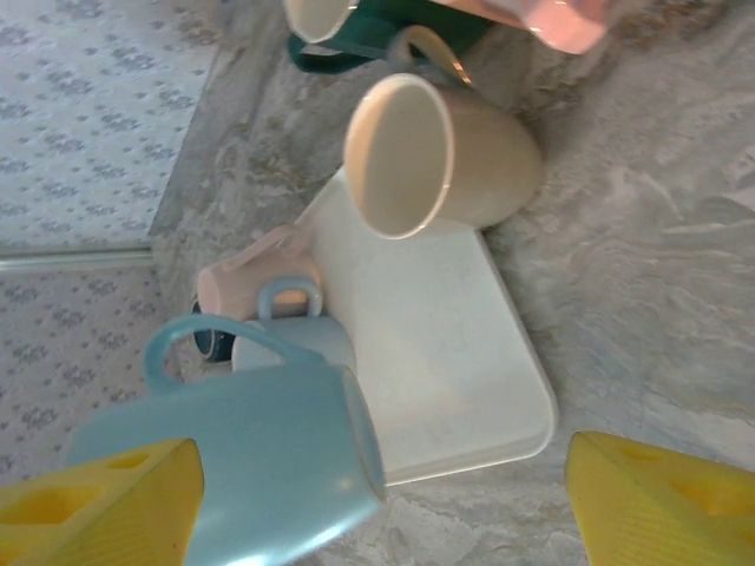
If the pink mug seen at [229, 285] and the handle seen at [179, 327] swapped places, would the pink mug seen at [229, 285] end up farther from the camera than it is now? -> No
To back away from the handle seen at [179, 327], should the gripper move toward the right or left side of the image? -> Right
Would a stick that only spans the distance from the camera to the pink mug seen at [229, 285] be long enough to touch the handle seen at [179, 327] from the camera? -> Yes
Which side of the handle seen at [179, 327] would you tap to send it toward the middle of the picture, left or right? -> Left
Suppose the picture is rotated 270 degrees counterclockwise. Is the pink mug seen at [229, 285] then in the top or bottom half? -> Top
